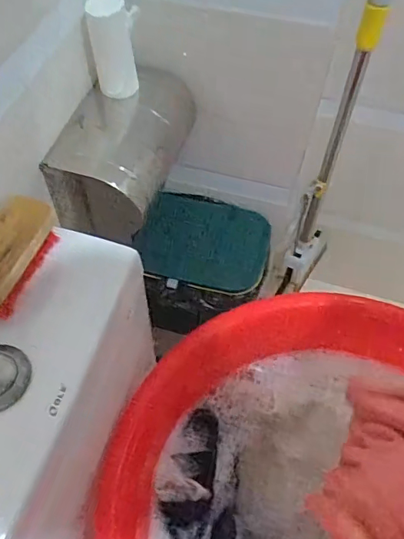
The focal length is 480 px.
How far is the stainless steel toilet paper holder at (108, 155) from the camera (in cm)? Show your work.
Edges: (158, 69), (72, 230)
Physical span ≈ 23.2 cm
Span in pixels = √((158 - 72)² + (230 - 69)²) = 183 px
Distance = focal length · physical span / span in pixels = 480 · 23.2 / 183 = 60.9 cm
